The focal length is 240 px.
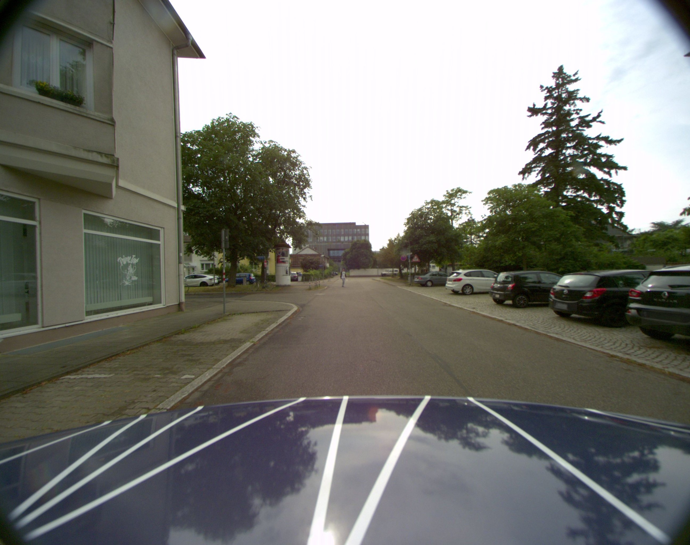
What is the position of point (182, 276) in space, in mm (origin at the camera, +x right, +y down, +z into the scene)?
(-6197, 56, 9172)

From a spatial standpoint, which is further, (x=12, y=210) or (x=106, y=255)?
(x=106, y=255)

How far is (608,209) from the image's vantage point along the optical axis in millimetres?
31445

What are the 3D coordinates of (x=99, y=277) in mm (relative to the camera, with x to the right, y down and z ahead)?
(-6600, 64, 6493)

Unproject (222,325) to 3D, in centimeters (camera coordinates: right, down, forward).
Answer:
(-392, 158, 766)

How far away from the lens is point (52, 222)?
517cm

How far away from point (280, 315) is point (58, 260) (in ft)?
18.6

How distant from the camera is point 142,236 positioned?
7902mm

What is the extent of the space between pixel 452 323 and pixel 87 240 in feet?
34.1

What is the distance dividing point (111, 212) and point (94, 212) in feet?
1.47

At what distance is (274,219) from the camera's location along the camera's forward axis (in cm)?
2216

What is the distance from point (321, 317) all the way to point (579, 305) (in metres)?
7.78

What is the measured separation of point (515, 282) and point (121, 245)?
1369cm

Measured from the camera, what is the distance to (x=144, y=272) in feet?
26.0

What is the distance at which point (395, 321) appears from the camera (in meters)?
7.86

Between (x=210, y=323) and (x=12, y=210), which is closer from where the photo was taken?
(x=12, y=210)

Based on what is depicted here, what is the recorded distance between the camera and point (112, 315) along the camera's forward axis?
6.50m

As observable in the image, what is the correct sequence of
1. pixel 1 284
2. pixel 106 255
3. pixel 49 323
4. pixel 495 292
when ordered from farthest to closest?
1. pixel 495 292
2. pixel 106 255
3. pixel 49 323
4. pixel 1 284

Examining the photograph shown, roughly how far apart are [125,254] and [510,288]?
13.6 meters

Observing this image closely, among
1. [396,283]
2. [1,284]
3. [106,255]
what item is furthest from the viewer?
[396,283]

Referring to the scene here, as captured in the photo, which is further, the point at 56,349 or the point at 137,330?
the point at 137,330

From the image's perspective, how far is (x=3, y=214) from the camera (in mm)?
4694

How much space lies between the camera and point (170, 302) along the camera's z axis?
858 cm
